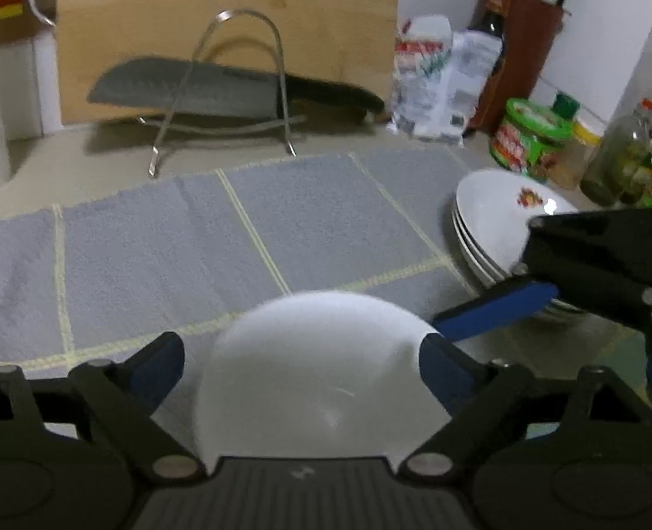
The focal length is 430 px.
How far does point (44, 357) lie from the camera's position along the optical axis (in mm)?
216

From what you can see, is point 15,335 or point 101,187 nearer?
point 15,335

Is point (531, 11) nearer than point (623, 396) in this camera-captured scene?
No

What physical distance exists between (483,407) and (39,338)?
253mm

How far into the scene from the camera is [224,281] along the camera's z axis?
296mm

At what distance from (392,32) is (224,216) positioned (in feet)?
0.935

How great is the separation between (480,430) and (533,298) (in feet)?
0.345

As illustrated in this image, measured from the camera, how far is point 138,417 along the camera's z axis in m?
0.077

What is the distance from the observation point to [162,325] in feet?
0.845

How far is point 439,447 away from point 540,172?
1.799 ft

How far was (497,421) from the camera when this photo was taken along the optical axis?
3.01 inches

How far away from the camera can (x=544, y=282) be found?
158 mm

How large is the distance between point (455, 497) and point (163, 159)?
1.303 ft

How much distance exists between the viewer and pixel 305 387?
182 millimetres

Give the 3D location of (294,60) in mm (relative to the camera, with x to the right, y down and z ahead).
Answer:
(-29, -198, 387)

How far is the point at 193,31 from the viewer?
32.0 cm

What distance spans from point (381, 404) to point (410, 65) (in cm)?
44.2

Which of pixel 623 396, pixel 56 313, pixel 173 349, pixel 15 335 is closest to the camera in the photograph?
pixel 623 396

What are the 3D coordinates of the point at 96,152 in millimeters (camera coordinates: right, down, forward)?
(-223, -107, 369)

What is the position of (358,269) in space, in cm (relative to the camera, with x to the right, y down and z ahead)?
(2.5, 0.4, 33.7)

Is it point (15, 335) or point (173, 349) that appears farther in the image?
point (15, 335)

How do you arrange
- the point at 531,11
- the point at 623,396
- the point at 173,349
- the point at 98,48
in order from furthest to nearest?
1. the point at 531,11
2. the point at 98,48
3. the point at 173,349
4. the point at 623,396

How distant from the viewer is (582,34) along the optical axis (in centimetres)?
49.6
